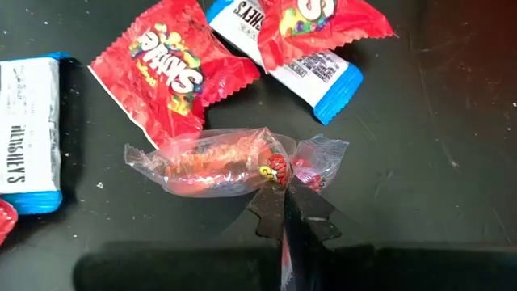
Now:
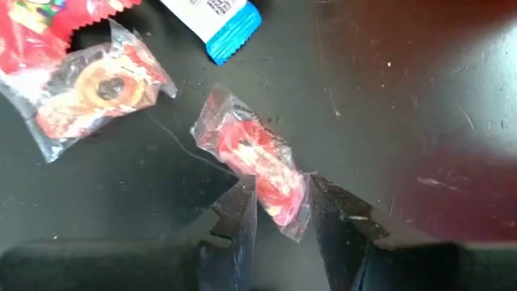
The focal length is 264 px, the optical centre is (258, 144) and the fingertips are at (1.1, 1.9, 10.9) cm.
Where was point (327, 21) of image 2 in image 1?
[432, 68]
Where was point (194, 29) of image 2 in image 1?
[303, 97]
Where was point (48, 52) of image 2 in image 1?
[190, 128]
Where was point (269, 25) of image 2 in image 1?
[370, 80]
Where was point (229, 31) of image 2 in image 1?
[334, 94]
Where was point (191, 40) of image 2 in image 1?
[296, 102]
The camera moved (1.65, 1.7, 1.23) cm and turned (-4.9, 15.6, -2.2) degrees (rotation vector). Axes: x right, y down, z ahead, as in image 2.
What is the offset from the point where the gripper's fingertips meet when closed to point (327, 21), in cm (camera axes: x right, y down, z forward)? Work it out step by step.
Same point in image 1: (432, 68)
Lens distortion: small
Without the rotation = (432, 68) rotated by (4.9, -15.6, 2.2) degrees = (348, 59)
Disparity in y = 59 - 21 = 38 px
Pixels from centre = 59 - 144 = -85 px
Depth = (focal length · move down - pixels from centre · move ahead) / disparity = (264 · 1.7 - (-85) · 1.23) / 38 = (448.8 - (-104.55)) / 38 = 553.35 / 38 = 14.6 cm
Right of the camera = (x - centre x) · depth / focal length = (327 - 258) · 14.6 / 264 = 3.8 cm
Down from the camera = (y - centre y) · depth / focal length = (21 - 144) · 14.6 / 264 = -6.8 cm
Offset = (right, down, depth) - fingertips = (3.8, -6.8, 14.6) - (1.1, 1.9, 10.9) = (2.7, -8.7, 3.7) cm
Between the fingers? no
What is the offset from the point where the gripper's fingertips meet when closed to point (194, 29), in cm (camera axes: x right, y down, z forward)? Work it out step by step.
Same point in image 1: (303, 97)
Lens distortion: small
Without the rotation = (303, 97) rotated by (4.9, -15.6, 2.2) degrees = (233, 74)
Disparity in y = 74 - 29 = 45 px
Pixels from centre = 74 - 144 = -70 px
Depth = (focal length · move down - pixels from centre · move ahead) / disparity = (264 · 1.7 - (-70) · 1.23) / 45 = (448.8 - (-86.1)) / 45 = 534.9 / 45 = 11.9 cm
Right of the camera = (x - centre x) · depth / focal length = (194 - 258) · 11.9 / 264 = -2.9 cm
Down from the camera = (y - centre y) · depth / focal length = (29 - 144) · 11.9 / 264 = -5.2 cm
Offset = (right, down, depth) - fingertips = (-2.9, -5.2, 11.9) - (1.1, 1.9, 10.9) = (-4.0, -7.1, 1.0) cm
Between the fingers? no
